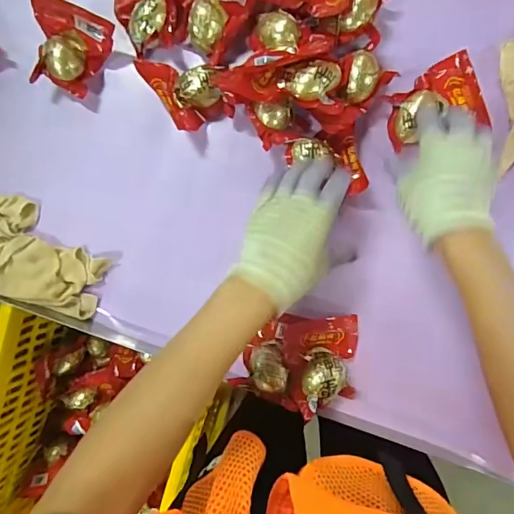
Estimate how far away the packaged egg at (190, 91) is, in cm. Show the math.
Edge pixels: (134, 60), (232, 116)
Actual span ≈ 13.0 cm
Span in the image = √((232 − 134)² + (116 − 60)²) = 113 px
Focal length ≈ 450 px
Distance = focal length × actual span / span in the image = 450 × 13.0 / 113 = 51.8 cm
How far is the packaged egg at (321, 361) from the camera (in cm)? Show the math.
Edge pixels: (307, 317), (307, 420)
Actual span ≈ 11.8 cm
Span in the image = 420 − 317 = 103 px
Distance = focal length × actual span / span in the image = 450 × 11.8 / 103 = 51.6 cm
